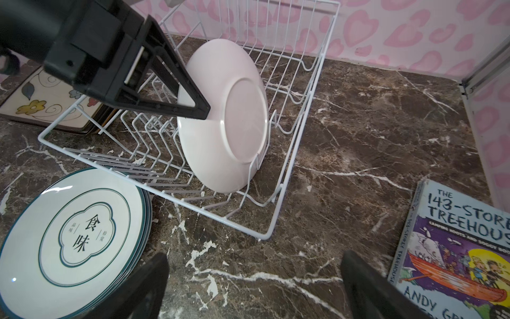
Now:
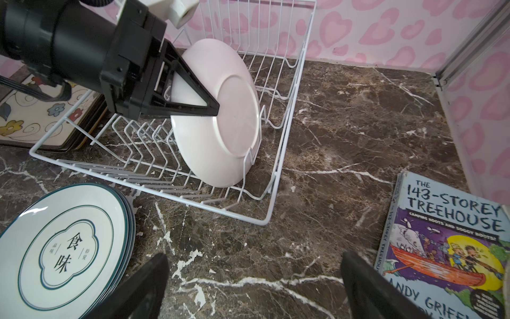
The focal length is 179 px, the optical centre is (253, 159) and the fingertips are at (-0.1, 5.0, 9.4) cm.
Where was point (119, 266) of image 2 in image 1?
[135, 251]
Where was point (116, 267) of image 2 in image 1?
[132, 252]
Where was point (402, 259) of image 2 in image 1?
[420, 268]
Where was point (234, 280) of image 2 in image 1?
[247, 274]
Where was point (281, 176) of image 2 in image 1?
[297, 175]
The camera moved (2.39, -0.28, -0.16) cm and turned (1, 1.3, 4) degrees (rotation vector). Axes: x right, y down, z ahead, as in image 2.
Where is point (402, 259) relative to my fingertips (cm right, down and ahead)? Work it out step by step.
Match in image 1: (420, 268)
Lens distortion: small
Without the rotation = (420, 268) rotated by (-1, -1.3, -4) degrees = (421, 258)
Disparity in x = 421 - 402 = 19 px
Pixels from centre = 421 - 253 = 168 px
Depth = (focal length × move right - pixels from centre × move ahead) / disparity = (179 × 2.39 - 168 × (-0.16)) / 19 = (427.81 - (-26.88)) / 19 = 454.69 / 19 = 23.9 cm
Right of the camera ≈ 20.1 cm
Down from the camera ≈ 12.5 cm
Offset = (right, down, depth) - fingertips = (20.1, 12.5, 23.9) - (-0.1, 5.0, 9.4) = (20.2, 7.5, 14.5) cm
Between the fingers? no
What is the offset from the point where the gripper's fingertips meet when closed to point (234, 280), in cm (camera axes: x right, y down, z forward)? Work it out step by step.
Match in image 1: (247, 274)
Lens distortion: small
Without the rotation = (247, 274) rotated by (-1, -1.3, -4) degrees = (251, 279)
Disparity in x = 251 - 234 = 17 px
Pixels from centre = 251 - 253 = -2 px
Depth = (focal length × move right - pixels from centre × move ahead) / disparity = (179 × 2.39 - (-2) × (-0.16)) / 17 = (427.81 - 0.32) / 17 = 427.49 / 17 = 25.1 cm
Right of the camera ≈ -2.6 cm
Down from the camera ≈ 15.9 cm
Offset = (right, down, depth) - fingertips = (-2.6, 15.9, 25.1) - (-0.1, 5.0, 9.4) = (-2.5, 10.9, 15.7) cm
Between the fingers? no
